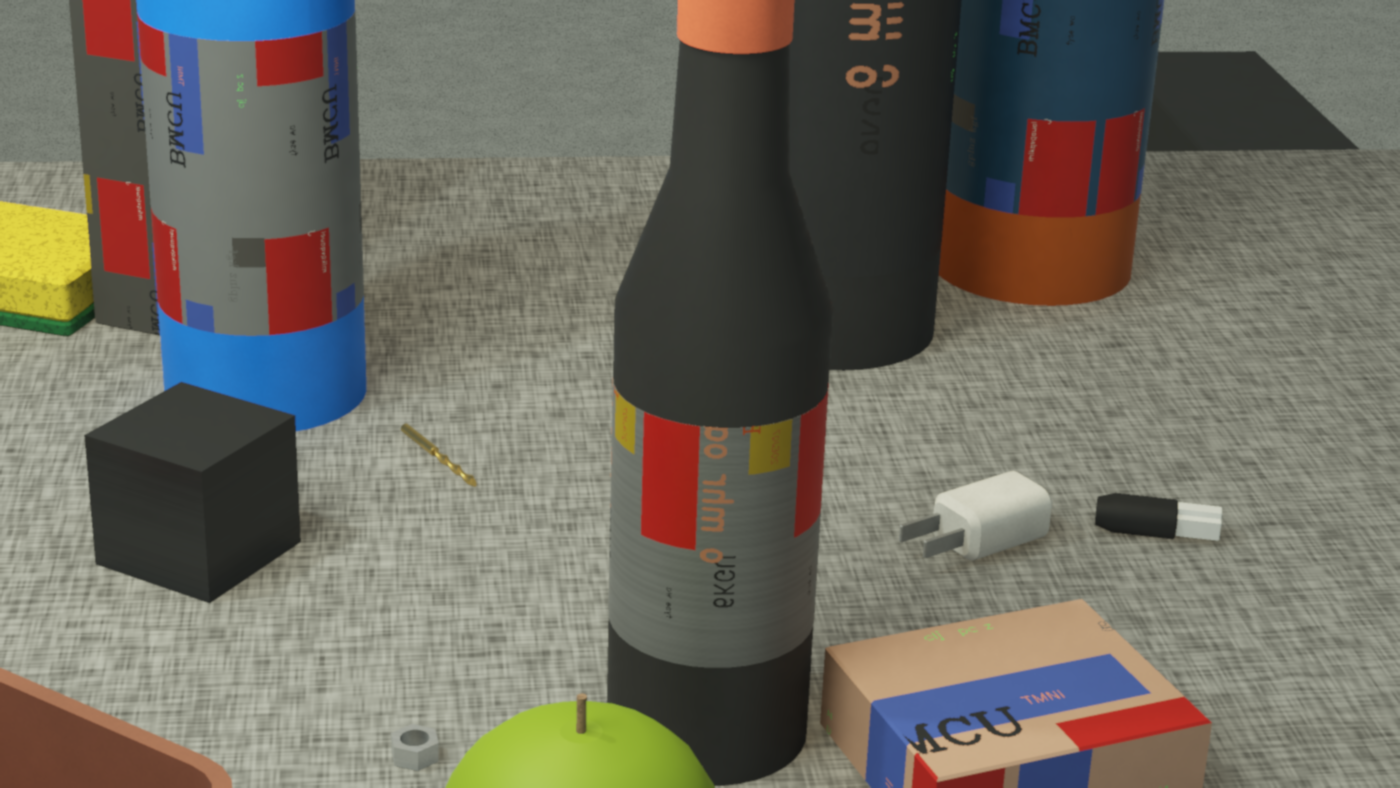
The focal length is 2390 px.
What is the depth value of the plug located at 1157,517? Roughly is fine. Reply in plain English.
The camera is 32 inches from the plug located at 1157,517.

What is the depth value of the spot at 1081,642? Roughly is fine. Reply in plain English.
The camera is 28 inches from the spot at 1081,642.

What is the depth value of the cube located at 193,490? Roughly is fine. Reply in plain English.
The camera is 30 inches from the cube located at 193,490.

